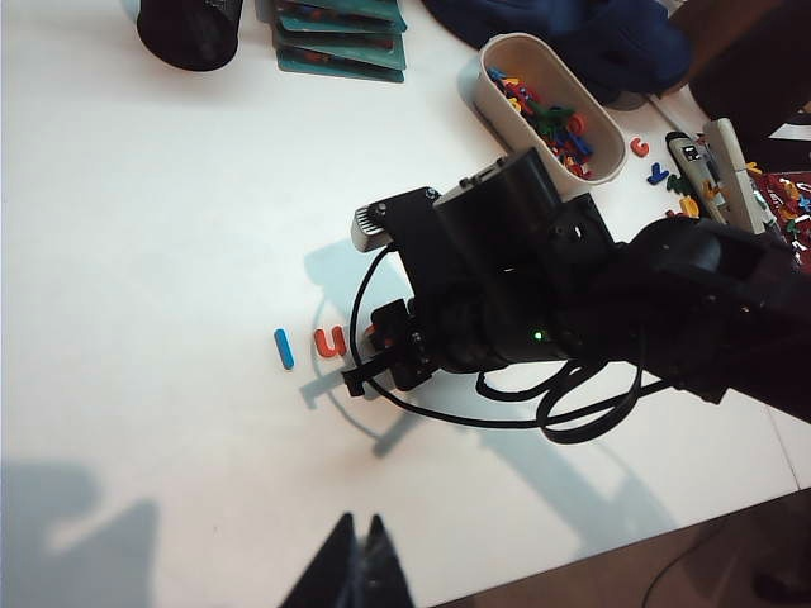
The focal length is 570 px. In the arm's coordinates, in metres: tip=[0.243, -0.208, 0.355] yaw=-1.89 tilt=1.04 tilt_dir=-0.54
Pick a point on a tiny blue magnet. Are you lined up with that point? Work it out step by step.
Tiny blue magnet: at (280, 336)
Spot straight below the gripper: (212, 592)
Offset right in the image ≈ 0.016 m
Offset up in the image ≈ 0.175 m
Image right, in the arm's axes = (cos(yaw), sin(yaw)) = (cos(-1.89), sin(-1.89)) = (-0.314, -0.949)
Image up, in the arm's axes = (-sin(yaw), cos(yaw)) = (0.949, -0.314)
Move = offset right × image right + offset up × image up = 0.016 × (-0.314, -0.949) + 0.175 × (0.949, -0.314) = (0.161, -0.070) m
New position = tip + move = (0.243, -0.208) + (0.161, -0.070) = (0.404, -0.278) m
Length of the move = √(0.161² + (-0.070)²) = 0.176 m
Lined up (within 0.02 m)? 0.176 ≥ 0.02, so no
